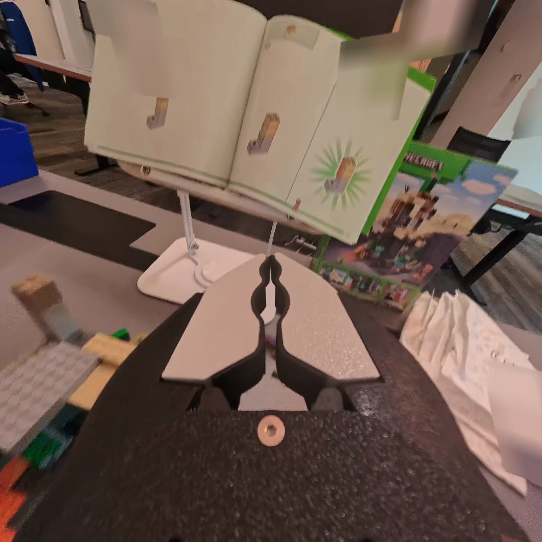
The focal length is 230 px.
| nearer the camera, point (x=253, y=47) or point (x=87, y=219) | point (x=253, y=47) |
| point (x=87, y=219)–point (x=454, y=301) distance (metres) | 0.723 |
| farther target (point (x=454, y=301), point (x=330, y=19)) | point (x=454, y=301) |
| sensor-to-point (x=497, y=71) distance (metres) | 3.565 |
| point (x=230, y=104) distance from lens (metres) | 0.254 |
